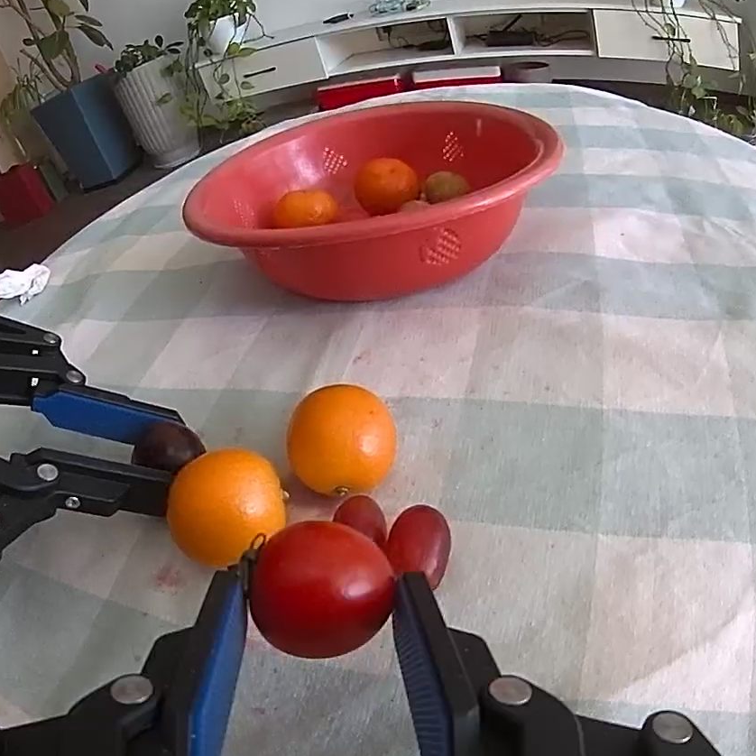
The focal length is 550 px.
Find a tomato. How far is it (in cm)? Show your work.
Pixel: (322, 584)
Endpoints: (250, 590), (393, 590)
Apparent span = 393 − 250 = 143 px
Actual span ≈ 3.1 cm
Distance = focal length × actual span / apparent span = 550 × 3.1 / 143 = 11.9 cm
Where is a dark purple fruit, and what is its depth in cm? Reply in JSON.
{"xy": [167, 445], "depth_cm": 20.1}
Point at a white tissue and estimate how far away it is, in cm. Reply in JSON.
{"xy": [11, 282], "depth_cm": 38.2}
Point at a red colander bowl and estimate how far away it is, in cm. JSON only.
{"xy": [357, 258], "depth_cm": 21.4}
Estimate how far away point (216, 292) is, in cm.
30.9
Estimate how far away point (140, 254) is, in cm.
37.7
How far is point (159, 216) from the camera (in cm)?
42.1
